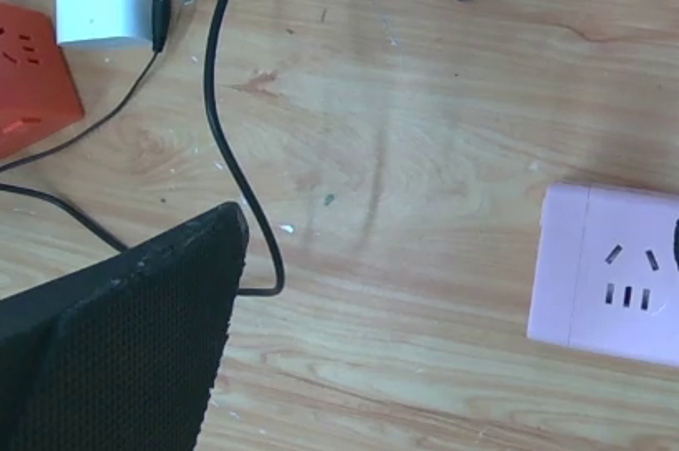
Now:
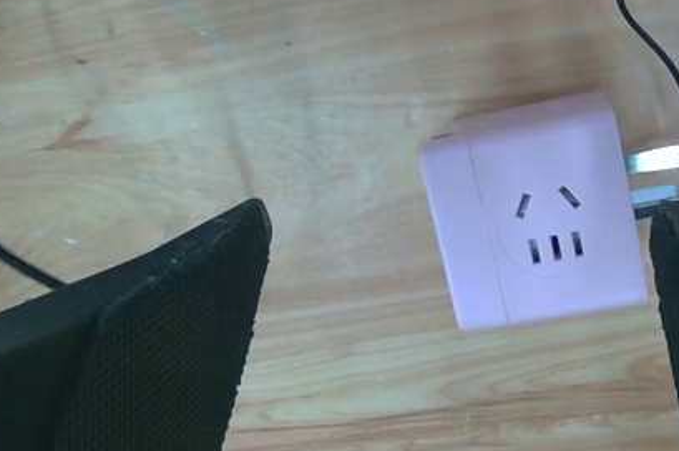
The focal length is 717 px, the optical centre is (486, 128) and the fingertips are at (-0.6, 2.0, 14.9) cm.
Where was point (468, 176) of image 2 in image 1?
[581, 215]
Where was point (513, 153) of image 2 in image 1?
[620, 210]
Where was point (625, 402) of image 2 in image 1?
out of view
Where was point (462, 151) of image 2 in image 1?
[582, 194]
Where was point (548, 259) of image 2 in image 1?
[618, 304]
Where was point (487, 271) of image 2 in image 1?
[567, 295]
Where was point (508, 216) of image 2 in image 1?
[599, 258]
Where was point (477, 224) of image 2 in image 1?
[572, 255]
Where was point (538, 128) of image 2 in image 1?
[645, 198]
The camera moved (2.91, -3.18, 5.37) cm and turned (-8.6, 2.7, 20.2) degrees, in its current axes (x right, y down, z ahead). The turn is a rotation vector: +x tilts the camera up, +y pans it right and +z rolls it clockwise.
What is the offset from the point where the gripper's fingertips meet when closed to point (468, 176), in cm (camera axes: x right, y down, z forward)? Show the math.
Same point in image 1: (581, 215)
Lens distortion: small
With the camera's turn undone = (581, 215) rotated by (8.6, -2.7, -20.2) degrees = (552, 77)
Parallax in y = 77 - 176 = -99 px
Pixels from centre = 77 - 128 = -51 px
Depth = (focal length * move down - pixels from centre * move ahead) / parallax = (717 * (-3.18) - (-51) * 5.37) / (-99) = (-2280.06 - (-273.87)) / (-99) = -2006.19 / (-99) = 20.3 cm
Right of the camera = (x - centre x) * depth / focal length = (468 - 486) * 20.3 / 717 = -0.5 cm
Down from the camera = (y - centre y) * depth / focal length = (176 - 128) * 20.3 / 717 = 1.4 cm
Offset = (right, down, depth) - fingertips = (-0.5, 1.4, 20.3) - (-0.6, 2.0, 14.9) = (0.1, -0.6, 5.4) cm
Is that point where the fingertips would close? no
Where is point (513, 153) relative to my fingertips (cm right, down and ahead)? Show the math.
Same point in image 1: (620, 210)
Lens distortion: small
With the camera's turn undone = (620, 210) rotated by (8.6, -2.7, -20.2) degrees = (587, 59)
Parallax in y = 59 - 153 = -94 px
Pixels from centre = 59 - 128 = -69 px
Depth = (focal length * move down - pixels from centre * move ahead) / parallax = (717 * (-3.18) - (-69) * 5.37) / (-94) = (-2280.06 - (-370.53)) / (-94) = -1909.53 / (-94) = 20.3 cm
Right of the camera = (x - centre x) * depth / focal length = (513 - 486) * 20.3 / 717 = 0.8 cm
Down from the camera = (y - centre y) * depth / focal length = (153 - 128) * 20.3 / 717 = 0.7 cm
Offset = (right, down, depth) - fingertips = (0.8, 0.7, 20.3) - (-0.6, 2.0, 14.9) = (1.4, -1.3, 5.4) cm
Is that point where the fingertips would close? no
